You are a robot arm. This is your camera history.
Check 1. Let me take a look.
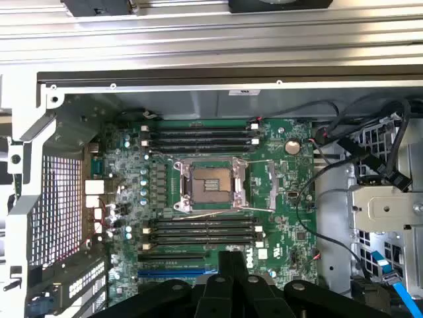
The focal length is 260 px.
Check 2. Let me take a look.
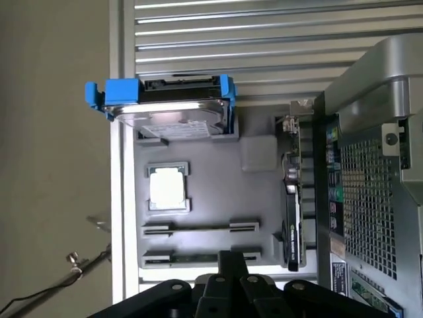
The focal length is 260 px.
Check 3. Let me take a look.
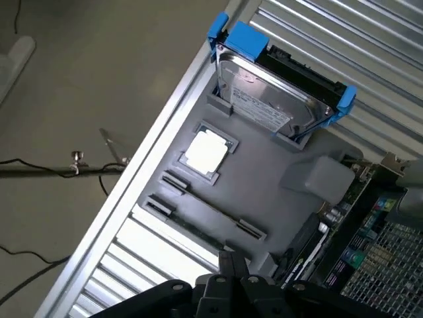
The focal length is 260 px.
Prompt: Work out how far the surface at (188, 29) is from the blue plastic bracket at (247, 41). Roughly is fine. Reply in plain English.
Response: Looks like 1186 mm.

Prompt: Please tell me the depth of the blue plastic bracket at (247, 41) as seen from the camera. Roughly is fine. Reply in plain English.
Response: Around 182 mm.

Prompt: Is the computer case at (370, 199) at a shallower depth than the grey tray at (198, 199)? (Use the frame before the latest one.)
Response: Yes.

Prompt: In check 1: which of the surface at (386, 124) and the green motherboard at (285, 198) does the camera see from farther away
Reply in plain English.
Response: The green motherboard at (285, 198) is further away.

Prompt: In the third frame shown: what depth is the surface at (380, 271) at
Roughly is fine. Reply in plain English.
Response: Roughly 237 mm.

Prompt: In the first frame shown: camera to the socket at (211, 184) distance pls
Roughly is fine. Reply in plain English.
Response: That's 358 mm.

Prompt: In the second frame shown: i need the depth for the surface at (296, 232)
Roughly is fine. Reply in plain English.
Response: I'd say 261 mm.

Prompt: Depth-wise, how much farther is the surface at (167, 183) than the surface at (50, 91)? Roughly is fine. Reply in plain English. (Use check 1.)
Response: My estimate is 144 mm.

